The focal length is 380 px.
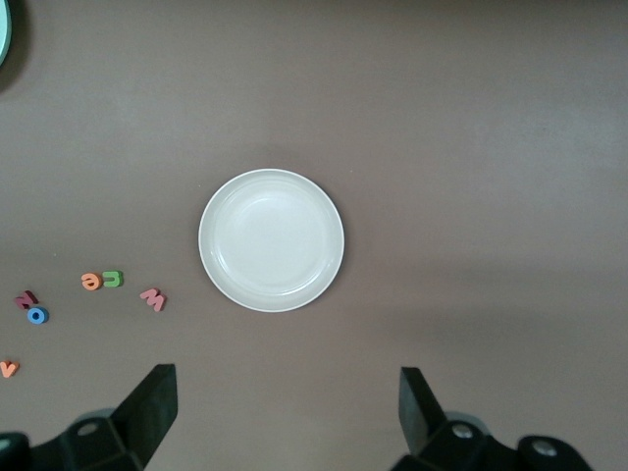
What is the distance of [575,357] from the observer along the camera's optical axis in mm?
556

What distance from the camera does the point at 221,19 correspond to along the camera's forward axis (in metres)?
0.497

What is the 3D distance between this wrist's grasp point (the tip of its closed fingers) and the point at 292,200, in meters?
0.377

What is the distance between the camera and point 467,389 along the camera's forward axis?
0.568 m

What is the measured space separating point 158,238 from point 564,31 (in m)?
0.615

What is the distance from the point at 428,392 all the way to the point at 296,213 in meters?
0.413

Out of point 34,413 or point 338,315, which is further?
point 34,413

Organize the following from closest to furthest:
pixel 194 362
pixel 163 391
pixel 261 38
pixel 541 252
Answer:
pixel 163 391, pixel 261 38, pixel 541 252, pixel 194 362

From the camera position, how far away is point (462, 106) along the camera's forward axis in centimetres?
50.6

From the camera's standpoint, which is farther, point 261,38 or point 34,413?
point 34,413

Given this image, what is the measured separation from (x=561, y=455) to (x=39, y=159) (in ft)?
2.133

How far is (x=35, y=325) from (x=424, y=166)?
62.1 cm

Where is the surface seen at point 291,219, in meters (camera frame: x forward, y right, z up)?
(0.529, -0.034, 0.025)

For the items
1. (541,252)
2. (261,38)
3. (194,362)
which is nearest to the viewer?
(261,38)

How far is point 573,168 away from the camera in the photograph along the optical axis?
0.515 m

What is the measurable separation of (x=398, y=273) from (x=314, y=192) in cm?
16.7

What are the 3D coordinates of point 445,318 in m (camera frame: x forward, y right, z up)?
(0.552, 0.189, -0.119)

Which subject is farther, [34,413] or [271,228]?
[34,413]

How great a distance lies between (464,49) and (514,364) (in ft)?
1.483

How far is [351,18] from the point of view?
493mm

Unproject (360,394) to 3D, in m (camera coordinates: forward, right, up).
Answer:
(0.574, 0.067, -0.240)

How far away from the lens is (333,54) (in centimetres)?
50.0

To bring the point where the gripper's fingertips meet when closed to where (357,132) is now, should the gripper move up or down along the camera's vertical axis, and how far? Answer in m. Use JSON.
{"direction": "up", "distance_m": 0.201}

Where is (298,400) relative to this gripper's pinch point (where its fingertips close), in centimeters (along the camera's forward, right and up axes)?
(41.5, -1.6, -19.1)

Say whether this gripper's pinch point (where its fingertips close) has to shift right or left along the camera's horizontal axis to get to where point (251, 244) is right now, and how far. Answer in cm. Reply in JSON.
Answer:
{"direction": "left", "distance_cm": 8.1}

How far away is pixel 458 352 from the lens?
0.559 m

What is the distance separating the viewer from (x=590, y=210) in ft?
1.716
